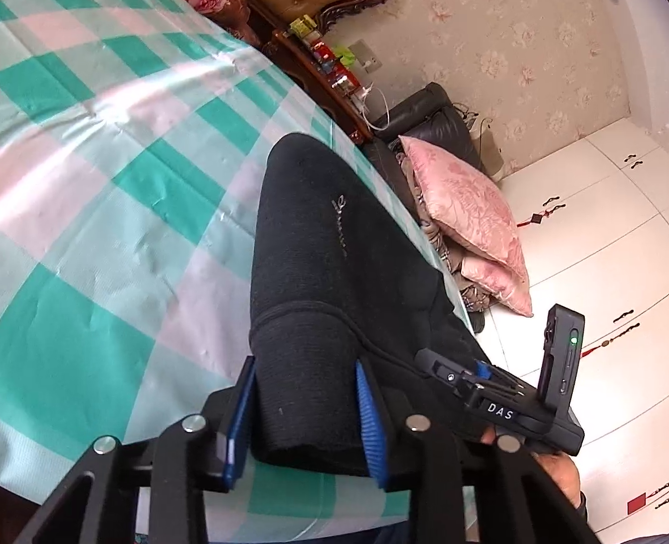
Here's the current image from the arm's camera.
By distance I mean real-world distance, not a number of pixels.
- Judging from the image, how far is point (517, 89) from point (531, 278)? No need to be exact.
- Estimated: 108 centimeters.
- Measure how much further back point (551, 193) is relative to point (205, 168). No need to be exact.
- Approximately 130 centimeters.
- From this vantage point, how far off is point (517, 89)? No need to be exact.
- Close to 131 centimeters.
- How much distance separates the camera from point (362, 147)? No need to be exact.
- Depth: 119 centimeters.
- Who's farther from the camera here, point (88, 168) or point (79, 317)?
- I'd go with point (88, 168).
- how far between point (205, 168) and point (79, 317)
No need to be exact.
- It's about 13 centimeters.
- In this photo, does point (531, 278) lie less than 220 centimeters from the point the shot was taken from? Yes or no?
- Yes
- Measure how far point (551, 193) and point (88, 168) are from each other. No need to be exact.
- It comes to 202 centimeters.
